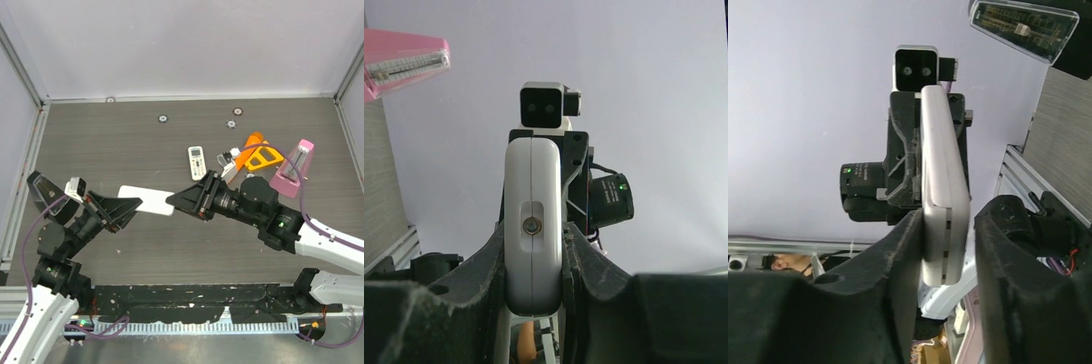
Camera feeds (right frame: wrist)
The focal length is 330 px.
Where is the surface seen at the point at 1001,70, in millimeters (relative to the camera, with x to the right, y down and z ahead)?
(192, -233, 669)

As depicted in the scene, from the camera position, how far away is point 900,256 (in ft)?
0.306

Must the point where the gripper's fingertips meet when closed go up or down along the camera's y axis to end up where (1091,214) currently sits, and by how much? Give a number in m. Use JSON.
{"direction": "down", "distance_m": 0.029}

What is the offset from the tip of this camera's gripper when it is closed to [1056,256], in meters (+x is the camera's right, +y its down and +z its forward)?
(0.197, 0.092, 0.306)

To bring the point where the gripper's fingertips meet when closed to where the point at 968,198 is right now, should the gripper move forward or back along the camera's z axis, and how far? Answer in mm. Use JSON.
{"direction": "back", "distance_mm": 18}

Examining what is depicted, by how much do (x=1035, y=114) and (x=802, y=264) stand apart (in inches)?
24.75

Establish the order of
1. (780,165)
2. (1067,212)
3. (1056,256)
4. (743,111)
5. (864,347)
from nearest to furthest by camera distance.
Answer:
(864,347), (1056,256), (1067,212), (743,111), (780,165)

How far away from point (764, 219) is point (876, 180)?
0.518m

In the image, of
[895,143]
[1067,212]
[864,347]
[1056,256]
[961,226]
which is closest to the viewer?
[864,347]

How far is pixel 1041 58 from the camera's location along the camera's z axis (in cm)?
46.0

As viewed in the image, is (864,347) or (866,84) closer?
(864,347)

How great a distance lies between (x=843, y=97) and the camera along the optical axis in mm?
674

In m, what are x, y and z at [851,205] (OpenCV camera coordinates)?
(-0.060, 0.025, 0.361)

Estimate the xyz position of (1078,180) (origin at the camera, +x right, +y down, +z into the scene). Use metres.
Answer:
(0.259, -0.003, 0.474)

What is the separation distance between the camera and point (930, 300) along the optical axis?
54.4 cm

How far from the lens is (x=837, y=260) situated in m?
0.808

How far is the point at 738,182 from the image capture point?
73.8 centimetres

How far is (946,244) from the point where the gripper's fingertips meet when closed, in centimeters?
1.8

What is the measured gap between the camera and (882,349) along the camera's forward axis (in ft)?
0.219

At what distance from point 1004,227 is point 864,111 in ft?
1.306

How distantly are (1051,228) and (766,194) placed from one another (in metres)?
0.594

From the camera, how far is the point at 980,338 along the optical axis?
0.741 metres

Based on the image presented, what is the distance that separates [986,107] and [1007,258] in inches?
25.95

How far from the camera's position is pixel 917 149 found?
0.216m

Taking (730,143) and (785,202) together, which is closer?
(730,143)

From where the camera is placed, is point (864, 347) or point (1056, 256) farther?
point (1056, 256)

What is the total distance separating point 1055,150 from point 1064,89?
0.106 meters
